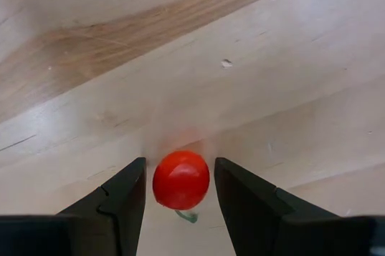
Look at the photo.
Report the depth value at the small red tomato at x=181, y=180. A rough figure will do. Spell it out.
Nine centimetres.
